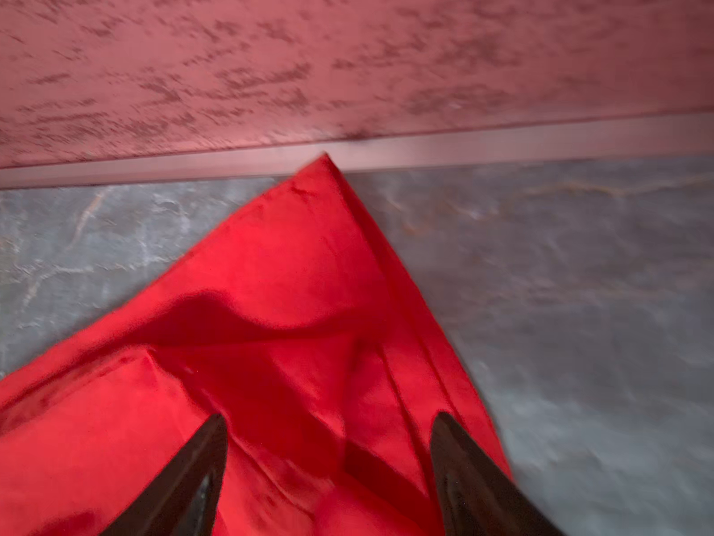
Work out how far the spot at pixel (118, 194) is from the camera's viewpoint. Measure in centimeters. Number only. 21.1
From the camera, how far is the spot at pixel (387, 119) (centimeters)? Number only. 17.2
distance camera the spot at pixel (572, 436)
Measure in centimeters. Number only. 13.2
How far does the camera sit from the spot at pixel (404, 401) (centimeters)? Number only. 14.4
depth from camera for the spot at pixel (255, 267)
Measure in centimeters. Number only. 15.8
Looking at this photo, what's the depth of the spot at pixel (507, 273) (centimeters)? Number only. 14.8
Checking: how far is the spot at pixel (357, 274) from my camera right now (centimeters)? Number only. 15.2
